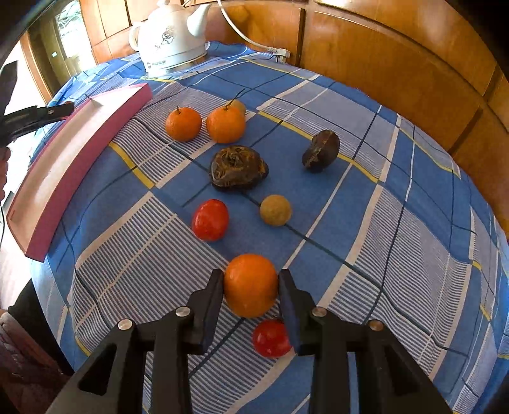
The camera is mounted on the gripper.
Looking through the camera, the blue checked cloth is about 0.15 m away.
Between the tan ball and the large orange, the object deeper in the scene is the tan ball.
